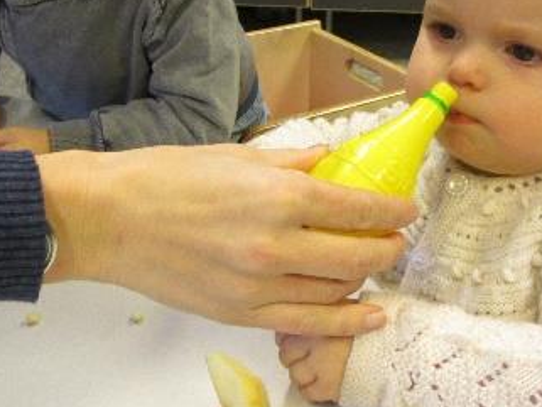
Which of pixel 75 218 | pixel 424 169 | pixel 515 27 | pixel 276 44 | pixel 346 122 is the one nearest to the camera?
pixel 75 218

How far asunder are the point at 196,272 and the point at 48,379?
0.47 feet

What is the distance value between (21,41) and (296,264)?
1.97 feet

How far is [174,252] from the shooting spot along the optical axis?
0.42 metres

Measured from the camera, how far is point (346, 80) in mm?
1421

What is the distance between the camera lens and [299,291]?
16.7 inches

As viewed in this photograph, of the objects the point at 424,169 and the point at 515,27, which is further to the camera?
the point at 424,169

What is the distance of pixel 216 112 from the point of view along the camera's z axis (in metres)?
0.77

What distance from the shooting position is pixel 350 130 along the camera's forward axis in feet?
2.36

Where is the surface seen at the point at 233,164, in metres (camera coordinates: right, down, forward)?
(-0.02, -0.02, 0.41)

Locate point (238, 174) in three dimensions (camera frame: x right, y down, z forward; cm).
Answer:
(-2, -2, 41)

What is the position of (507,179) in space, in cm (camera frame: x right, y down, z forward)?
(18, -2, 56)

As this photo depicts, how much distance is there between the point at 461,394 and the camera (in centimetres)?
43

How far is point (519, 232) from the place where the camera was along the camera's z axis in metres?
0.54

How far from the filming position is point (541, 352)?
0.44 metres

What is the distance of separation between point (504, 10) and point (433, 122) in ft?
0.35

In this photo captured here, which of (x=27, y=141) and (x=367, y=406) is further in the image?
(x=27, y=141)

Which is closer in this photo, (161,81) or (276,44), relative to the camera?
(161,81)

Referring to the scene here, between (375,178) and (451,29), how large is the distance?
18 centimetres

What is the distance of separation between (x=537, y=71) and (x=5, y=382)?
402 millimetres

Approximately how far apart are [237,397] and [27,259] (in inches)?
5.7

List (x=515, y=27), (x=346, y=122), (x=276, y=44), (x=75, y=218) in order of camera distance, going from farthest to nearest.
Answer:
(x=276, y=44), (x=346, y=122), (x=515, y=27), (x=75, y=218)

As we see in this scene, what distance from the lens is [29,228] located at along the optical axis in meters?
0.38
